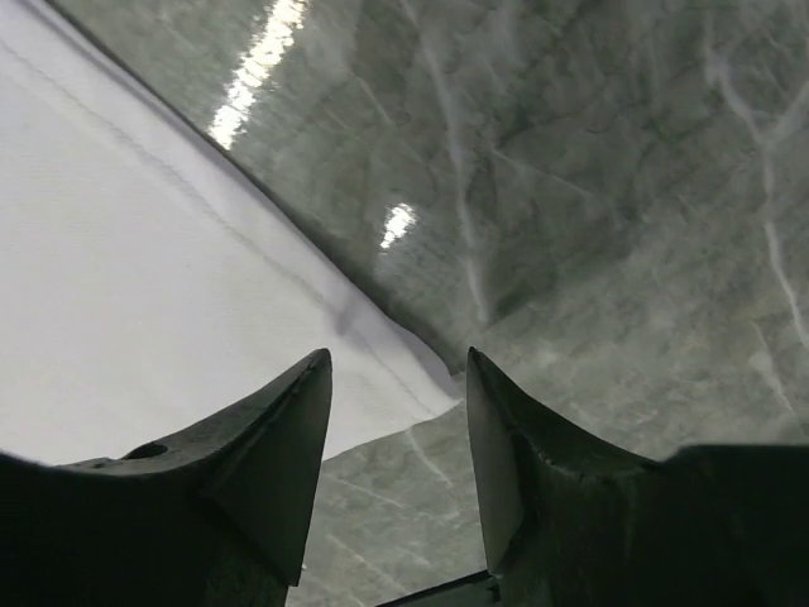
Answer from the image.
How far forward, along the gripper's axis, is the white cloth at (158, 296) from the tips of the jaws?
Options: 0.024 metres | 0.012 metres | 0.006 metres

0.024 metres

Identify whether the white cloth is left or right of the gripper in the image.
Options: right | left

left

